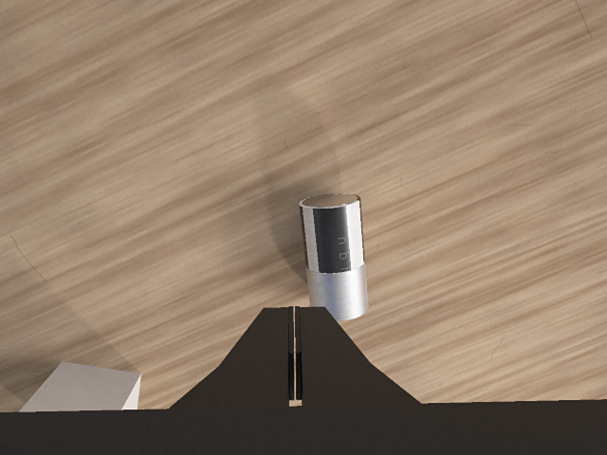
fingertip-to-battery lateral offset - 1.7 cm to the right.
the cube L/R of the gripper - Left.
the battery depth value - 18.6 cm.
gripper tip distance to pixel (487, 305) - 13.2 cm.
